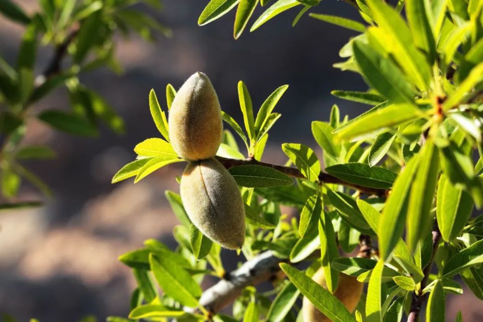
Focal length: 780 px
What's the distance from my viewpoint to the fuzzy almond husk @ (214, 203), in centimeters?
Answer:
30.7cm
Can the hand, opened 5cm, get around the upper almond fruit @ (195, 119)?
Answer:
yes
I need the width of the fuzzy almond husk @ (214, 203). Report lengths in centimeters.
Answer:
2.3cm
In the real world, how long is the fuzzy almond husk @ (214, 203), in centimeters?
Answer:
3.8cm
